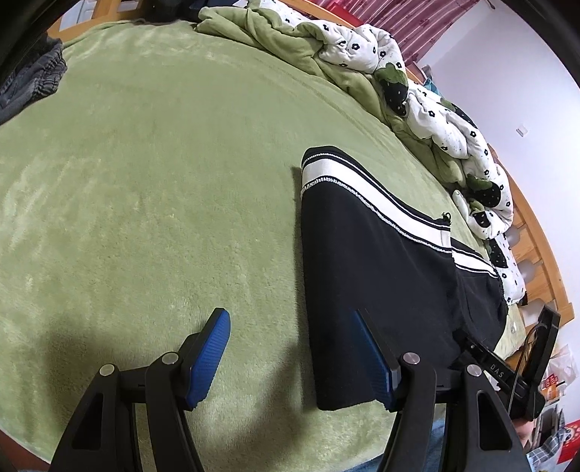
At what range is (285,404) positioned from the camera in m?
0.121

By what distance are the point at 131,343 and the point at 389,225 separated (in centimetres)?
26.7

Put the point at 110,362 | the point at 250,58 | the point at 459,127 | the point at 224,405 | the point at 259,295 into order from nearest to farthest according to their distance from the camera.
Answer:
the point at 110,362 < the point at 224,405 < the point at 259,295 < the point at 250,58 < the point at 459,127

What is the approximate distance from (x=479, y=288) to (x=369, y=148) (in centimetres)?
41.2

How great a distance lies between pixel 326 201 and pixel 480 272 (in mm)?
504

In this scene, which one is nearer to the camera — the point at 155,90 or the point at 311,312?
the point at 311,312

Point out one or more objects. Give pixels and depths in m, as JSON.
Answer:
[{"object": "pants", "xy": [369, 263], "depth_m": 0.198}]

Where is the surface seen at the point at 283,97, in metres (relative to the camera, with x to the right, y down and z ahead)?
(-0.013, -0.262, 0.380)

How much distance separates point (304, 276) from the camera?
18.0cm

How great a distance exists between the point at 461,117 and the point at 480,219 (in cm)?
41.6

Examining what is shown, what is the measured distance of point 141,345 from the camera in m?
0.099

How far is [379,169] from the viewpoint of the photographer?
413mm

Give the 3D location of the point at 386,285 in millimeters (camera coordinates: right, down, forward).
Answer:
(91, 45, 201)

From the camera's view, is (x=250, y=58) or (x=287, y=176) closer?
(x=287, y=176)

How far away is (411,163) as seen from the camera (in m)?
0.617

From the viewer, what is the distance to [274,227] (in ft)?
0.644

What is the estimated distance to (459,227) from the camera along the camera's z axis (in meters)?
0.605

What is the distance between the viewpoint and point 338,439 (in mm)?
122
